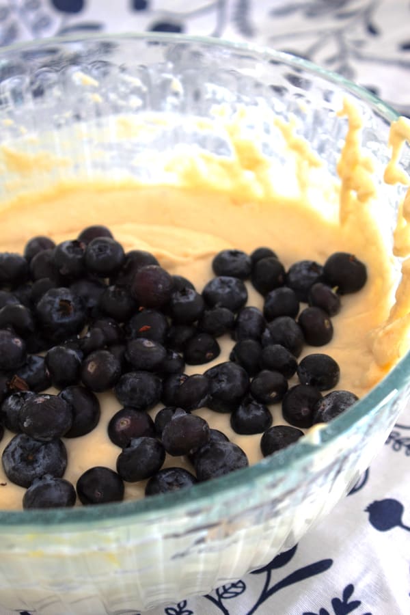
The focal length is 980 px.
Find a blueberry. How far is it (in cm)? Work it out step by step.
Position in the image: (60, 313)
Endpoints: (56, 288), (65, 338)
Size in pixels = √((65 - 56)² + (338 - 288)²) = 51 px
Physical size ≈ 1.5 cm
Distance = focal length × physical size / size in pixels = 980 × 1.5 / 51 = 28.8 cm
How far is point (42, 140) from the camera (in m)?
0.351
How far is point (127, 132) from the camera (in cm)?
35.6
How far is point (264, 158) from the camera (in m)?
0.341
